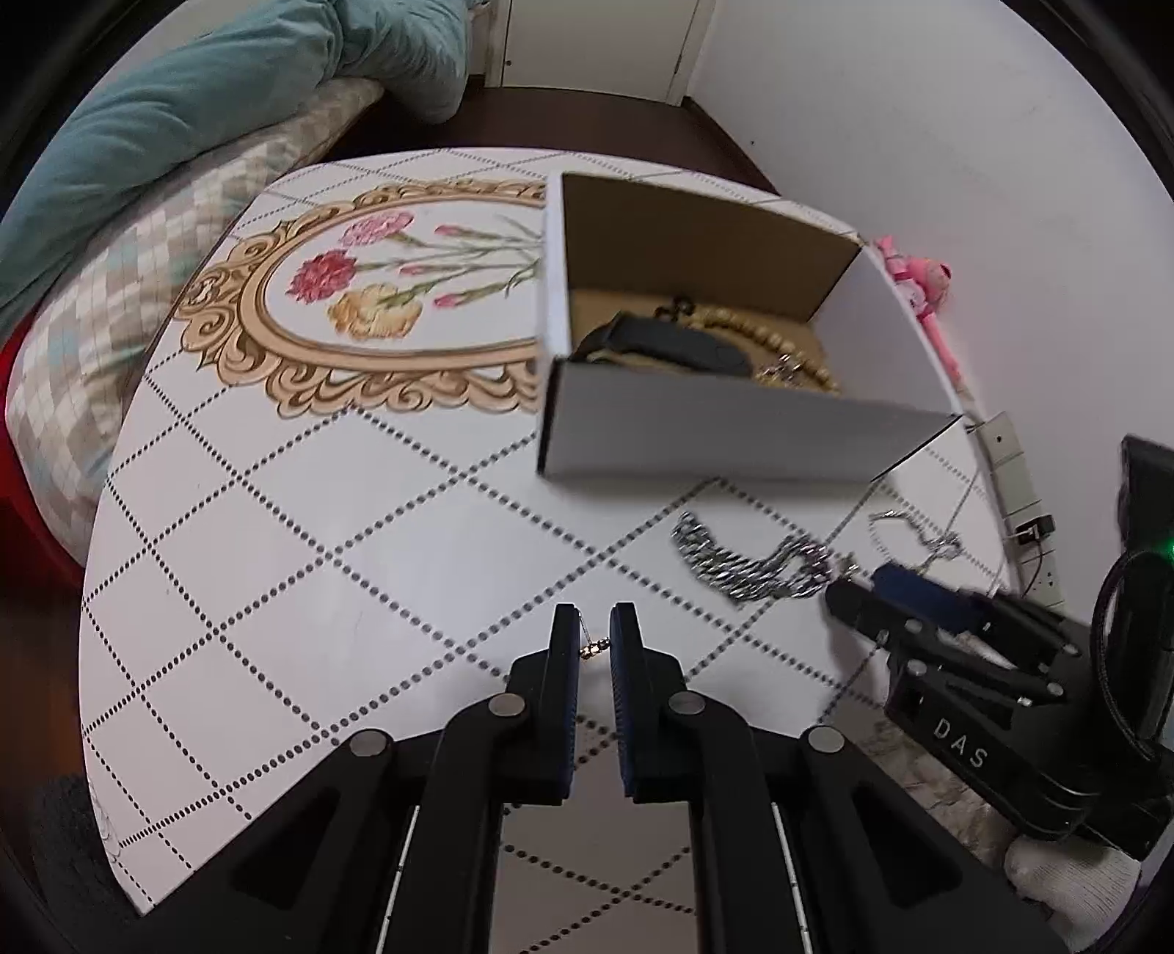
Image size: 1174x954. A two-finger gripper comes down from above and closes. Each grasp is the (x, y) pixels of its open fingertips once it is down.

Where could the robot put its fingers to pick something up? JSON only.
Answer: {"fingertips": [[505, 287], [583, 298]]}

